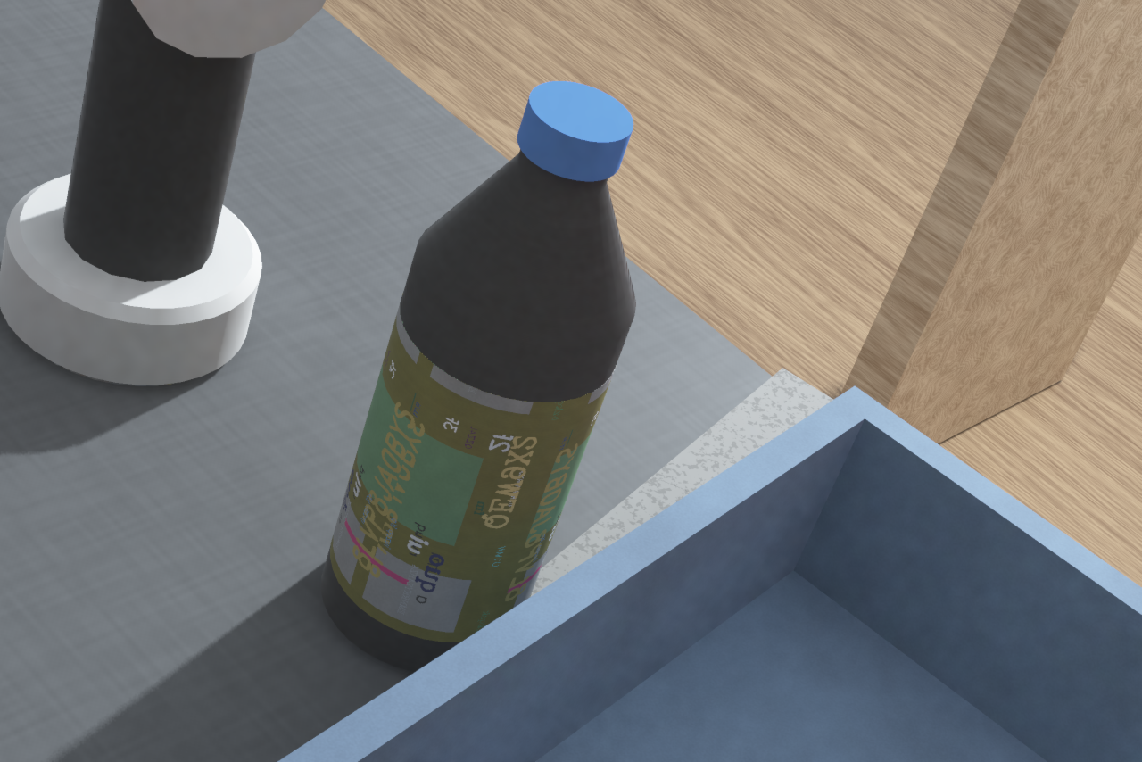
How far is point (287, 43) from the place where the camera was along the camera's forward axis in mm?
962

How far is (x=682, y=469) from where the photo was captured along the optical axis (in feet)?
2.615

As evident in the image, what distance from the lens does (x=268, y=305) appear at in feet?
2.655

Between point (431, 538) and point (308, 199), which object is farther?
point (308, 199)

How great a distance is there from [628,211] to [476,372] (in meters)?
1.752

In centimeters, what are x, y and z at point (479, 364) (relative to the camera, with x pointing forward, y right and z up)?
(60.6, -2.6, 0.5)

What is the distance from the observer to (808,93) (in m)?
2.681

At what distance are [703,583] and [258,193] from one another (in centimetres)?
28.1

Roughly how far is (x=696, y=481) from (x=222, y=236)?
19.5 cm

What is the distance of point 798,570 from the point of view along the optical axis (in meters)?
0.764

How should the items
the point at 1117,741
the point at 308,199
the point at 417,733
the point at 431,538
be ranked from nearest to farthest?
the point at 417,733 < the point at 431,538 < the point at 1117,741 < the point at 308,199

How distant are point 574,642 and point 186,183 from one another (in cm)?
21.7

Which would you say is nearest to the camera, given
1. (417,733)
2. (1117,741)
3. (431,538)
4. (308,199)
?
(417,733)

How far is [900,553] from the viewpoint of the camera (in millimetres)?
733

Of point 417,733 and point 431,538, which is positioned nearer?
point 417,733

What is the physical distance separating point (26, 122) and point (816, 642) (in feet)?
1.240

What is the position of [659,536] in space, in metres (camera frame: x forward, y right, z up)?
(0.645, 0.027, -0.047)

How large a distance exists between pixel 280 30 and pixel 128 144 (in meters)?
0.068

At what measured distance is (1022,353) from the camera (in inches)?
85.69

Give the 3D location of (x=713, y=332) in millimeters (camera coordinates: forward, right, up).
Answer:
(878, 58, 20)

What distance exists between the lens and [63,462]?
0.713 metres

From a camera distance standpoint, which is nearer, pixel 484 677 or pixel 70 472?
pixel 484 677

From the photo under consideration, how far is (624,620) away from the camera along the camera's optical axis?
0.647 m
